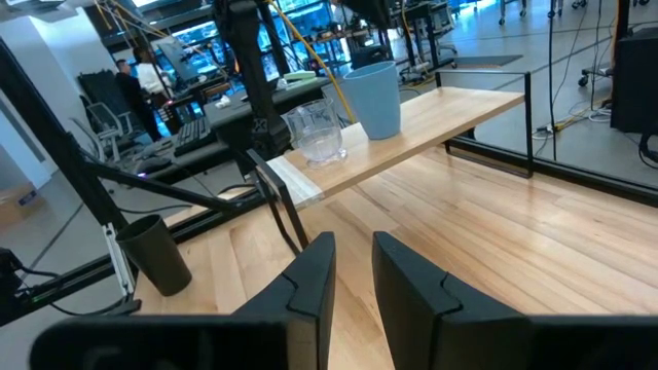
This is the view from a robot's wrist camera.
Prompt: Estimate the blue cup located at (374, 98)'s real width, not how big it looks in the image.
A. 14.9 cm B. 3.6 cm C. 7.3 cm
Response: C

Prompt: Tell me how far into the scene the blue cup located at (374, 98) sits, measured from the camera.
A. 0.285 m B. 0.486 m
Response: B

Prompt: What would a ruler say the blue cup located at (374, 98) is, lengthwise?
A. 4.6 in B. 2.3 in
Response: A

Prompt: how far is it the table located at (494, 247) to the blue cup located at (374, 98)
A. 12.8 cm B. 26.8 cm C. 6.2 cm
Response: B

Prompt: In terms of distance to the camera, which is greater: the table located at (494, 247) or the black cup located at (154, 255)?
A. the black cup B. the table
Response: A

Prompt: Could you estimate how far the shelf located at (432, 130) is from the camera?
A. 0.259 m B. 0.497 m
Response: B

